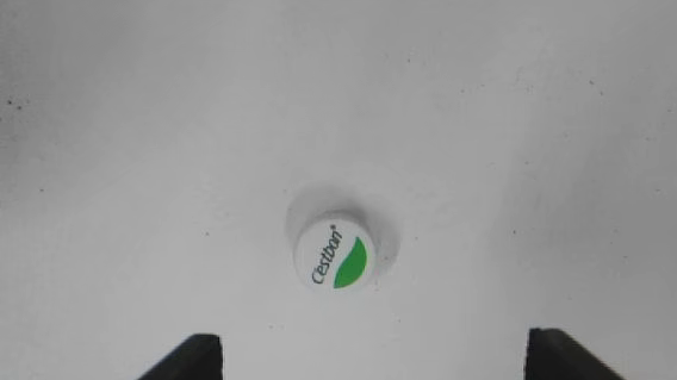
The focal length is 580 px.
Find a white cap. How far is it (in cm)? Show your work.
Location: (335, 254)
Edges: (294, 252), (374, 252)
Span in the image = 374 - 294 = 80 px
True span ≈ 2.9 cm
Depth = focal length × true span / span in the image = 580 × 2.9 / 80 = 21.0 cm
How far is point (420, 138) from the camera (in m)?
0.217
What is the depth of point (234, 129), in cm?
21.1
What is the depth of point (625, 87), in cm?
21.8
